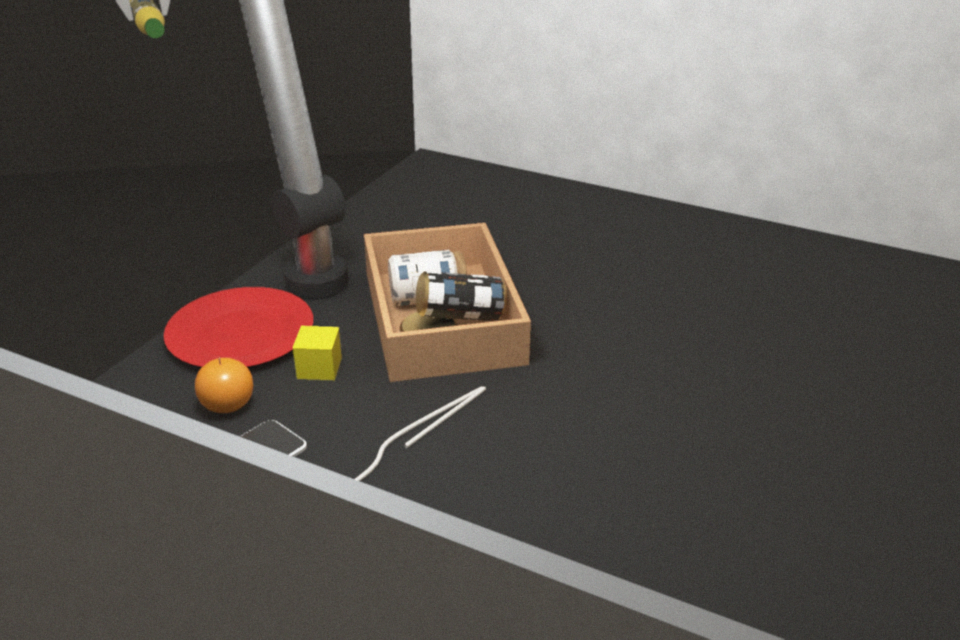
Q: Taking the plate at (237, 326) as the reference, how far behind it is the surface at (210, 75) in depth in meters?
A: approximately 2.27 meters
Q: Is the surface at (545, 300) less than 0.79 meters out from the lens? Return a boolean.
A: false
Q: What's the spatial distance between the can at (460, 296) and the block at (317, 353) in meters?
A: approximately 0.22 meters
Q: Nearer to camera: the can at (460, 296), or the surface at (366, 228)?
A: the can at (460, 296)
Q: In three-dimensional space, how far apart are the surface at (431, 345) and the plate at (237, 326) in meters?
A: approximately 0.33 meters
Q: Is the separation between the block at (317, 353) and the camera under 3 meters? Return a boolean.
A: true
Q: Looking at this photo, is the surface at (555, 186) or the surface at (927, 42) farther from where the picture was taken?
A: the surface at (555, 186)
